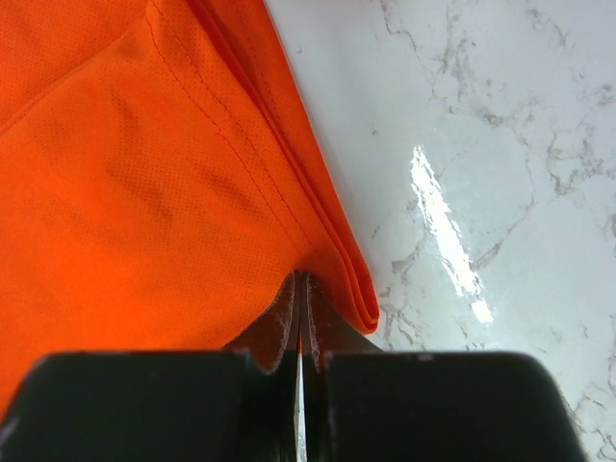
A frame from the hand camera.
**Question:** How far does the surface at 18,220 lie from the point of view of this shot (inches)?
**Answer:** The camera is 6.4in from the surface at 18,220.

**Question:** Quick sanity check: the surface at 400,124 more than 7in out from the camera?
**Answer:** no

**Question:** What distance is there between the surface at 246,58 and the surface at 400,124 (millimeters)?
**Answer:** Around 59mm.

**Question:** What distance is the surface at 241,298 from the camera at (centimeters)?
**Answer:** 15.7cm.

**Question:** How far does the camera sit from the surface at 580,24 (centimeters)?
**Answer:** Somewhere near 11.6cm.

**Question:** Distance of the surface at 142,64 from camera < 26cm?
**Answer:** yes

